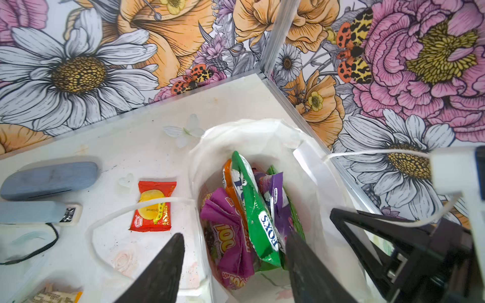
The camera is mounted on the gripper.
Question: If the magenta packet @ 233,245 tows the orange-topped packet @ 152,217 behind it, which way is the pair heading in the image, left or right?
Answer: right

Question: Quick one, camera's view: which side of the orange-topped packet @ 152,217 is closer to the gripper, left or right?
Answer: right

